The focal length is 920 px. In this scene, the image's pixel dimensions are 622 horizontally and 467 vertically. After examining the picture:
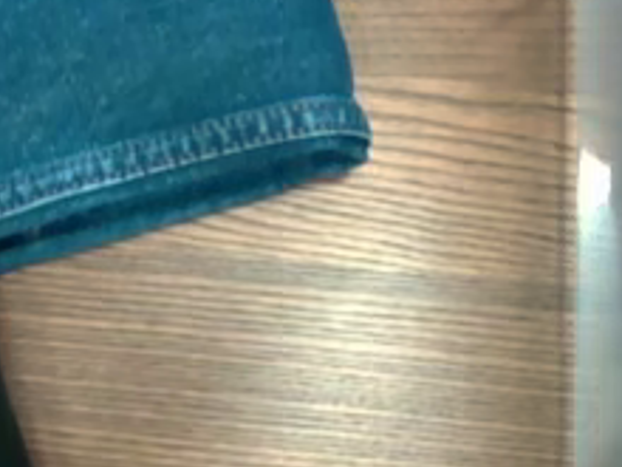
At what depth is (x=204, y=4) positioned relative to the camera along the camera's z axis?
0.291m

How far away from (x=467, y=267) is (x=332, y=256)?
5.0 cm

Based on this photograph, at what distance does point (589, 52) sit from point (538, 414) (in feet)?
0.452

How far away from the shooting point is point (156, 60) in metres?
0.288

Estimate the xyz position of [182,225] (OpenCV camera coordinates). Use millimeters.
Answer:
(-46, -2, 333)

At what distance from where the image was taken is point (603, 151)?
351 millimetres

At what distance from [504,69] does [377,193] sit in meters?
0.068

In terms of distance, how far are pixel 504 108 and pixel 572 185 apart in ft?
0.125

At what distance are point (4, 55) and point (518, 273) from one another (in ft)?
0.628

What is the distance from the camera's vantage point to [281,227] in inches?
13.22

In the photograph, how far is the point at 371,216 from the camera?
0.339 m

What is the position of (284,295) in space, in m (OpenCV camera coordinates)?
(-0.010, 0.023, 0.331)

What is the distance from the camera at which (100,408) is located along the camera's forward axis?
31.8cm

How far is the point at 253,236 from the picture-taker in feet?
1.097

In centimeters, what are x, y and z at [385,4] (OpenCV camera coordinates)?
(2.8, -8.4, 35.5)

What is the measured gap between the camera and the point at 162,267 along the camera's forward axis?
329mm

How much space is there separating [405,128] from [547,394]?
11.0 centimetres

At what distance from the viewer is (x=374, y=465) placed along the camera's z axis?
32.2 centimetres
